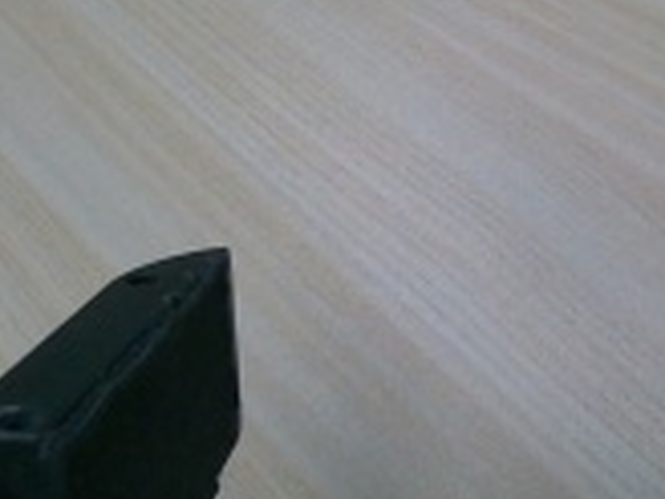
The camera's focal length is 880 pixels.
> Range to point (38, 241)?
Its depth is about 6.8 inches.
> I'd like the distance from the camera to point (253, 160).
About 6.9 inches.
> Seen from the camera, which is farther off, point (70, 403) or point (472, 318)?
I'd go with point (472, 318).
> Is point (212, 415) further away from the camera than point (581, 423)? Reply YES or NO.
NO
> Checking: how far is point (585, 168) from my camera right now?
The depth is 6.4 inches.
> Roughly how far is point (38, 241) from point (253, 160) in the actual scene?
About 1.6 inches, straight-line.
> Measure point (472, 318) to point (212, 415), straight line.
2.6 inches
